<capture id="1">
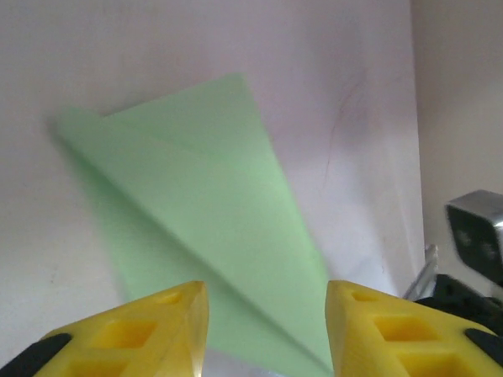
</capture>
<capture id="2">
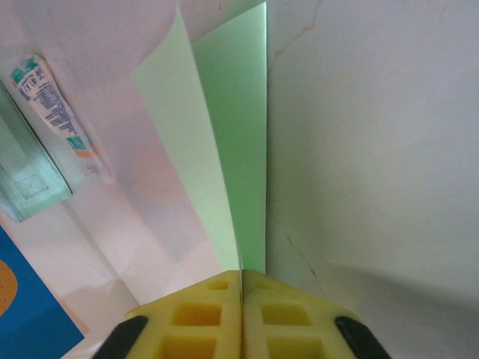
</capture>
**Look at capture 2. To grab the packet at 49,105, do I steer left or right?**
Left, no doubt.

